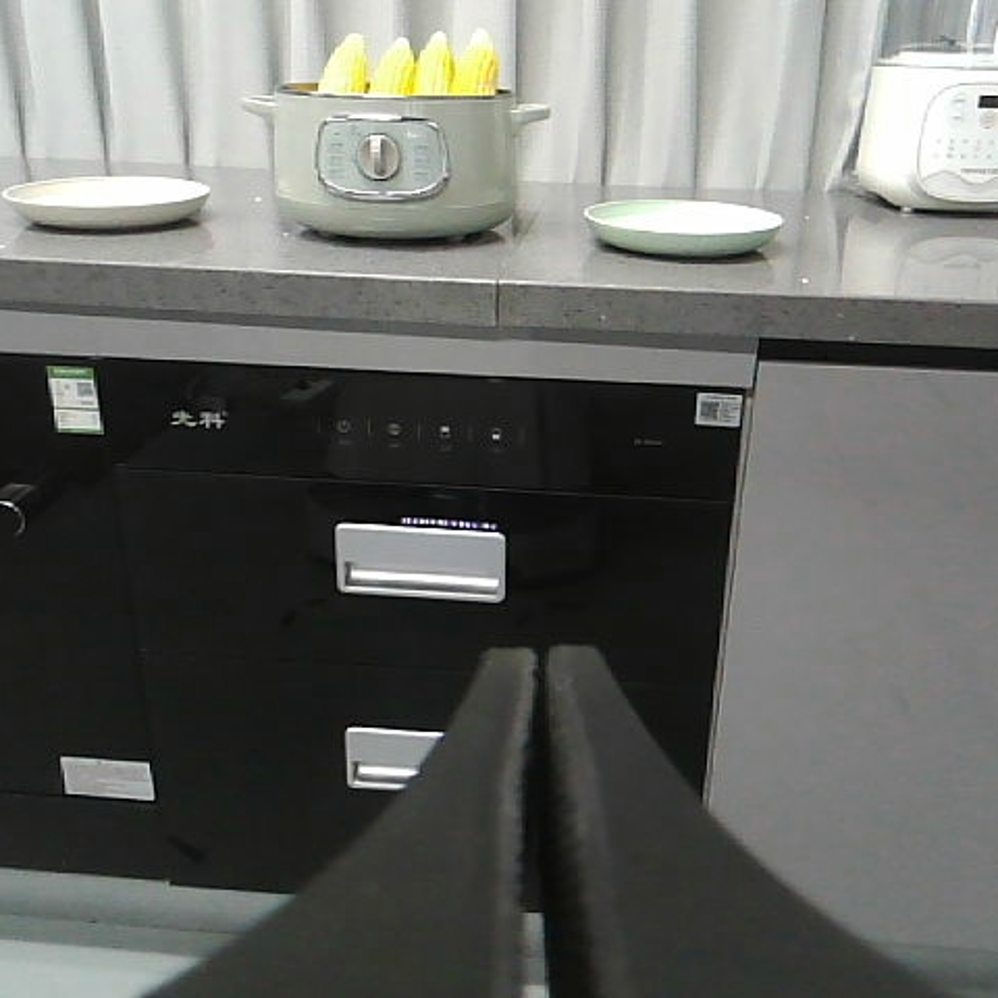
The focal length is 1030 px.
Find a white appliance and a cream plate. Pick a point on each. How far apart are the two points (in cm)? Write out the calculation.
White appliance: at (957, 113), depth ≈ 119.1 cm
Cream plate: at (699, 238), depth ≈ 94.9 cm
Difference in the image plane ≈ 38.6 cm
Depth difference = 119.1 - 94.9 = 24.2 cm
Total distance = √(difference in the image plane² + depth difference²) = √(38.6² + 24.2²) = 45.6 cm
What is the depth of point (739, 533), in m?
0.964
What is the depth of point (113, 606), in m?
1.051
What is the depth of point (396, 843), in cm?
7.7
